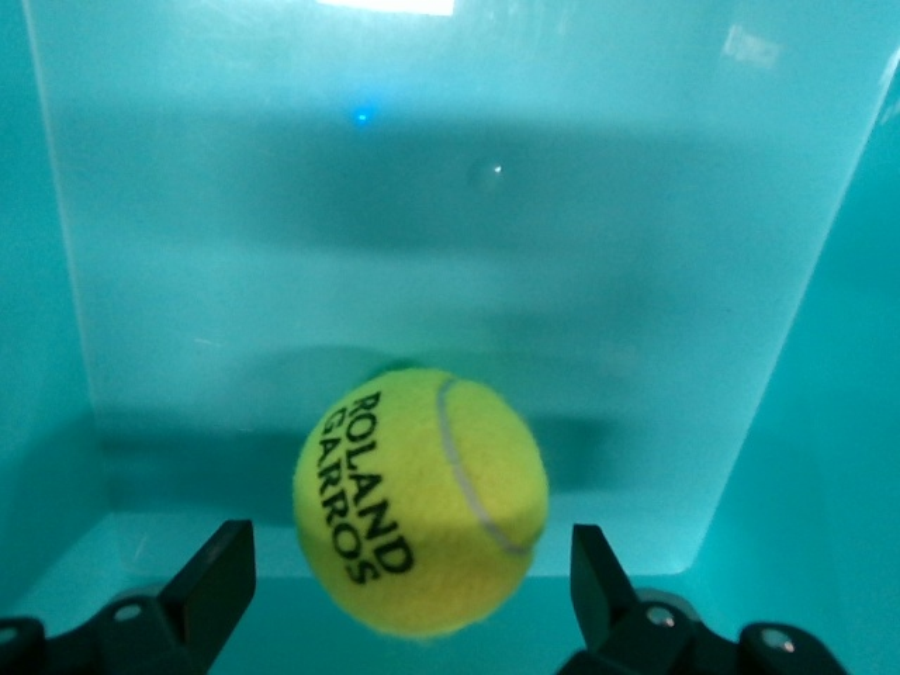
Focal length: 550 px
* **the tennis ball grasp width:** 6.4 cm
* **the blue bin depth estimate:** 15.7 cm
